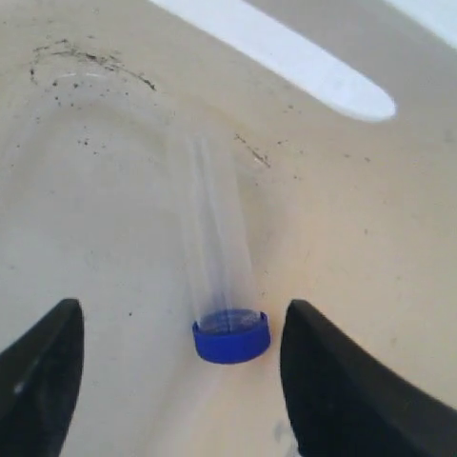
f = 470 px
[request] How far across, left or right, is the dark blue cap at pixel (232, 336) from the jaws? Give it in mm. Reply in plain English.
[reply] Lining my fingers up with the dark blue cap at pixel (232, 336) takes a sideways move of 20 mm right.
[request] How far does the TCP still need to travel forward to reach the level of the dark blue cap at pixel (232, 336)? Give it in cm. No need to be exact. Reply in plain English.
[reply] To be level with the dark blue cap at pixel (232, 336), the gripper must still advance 7 cm.
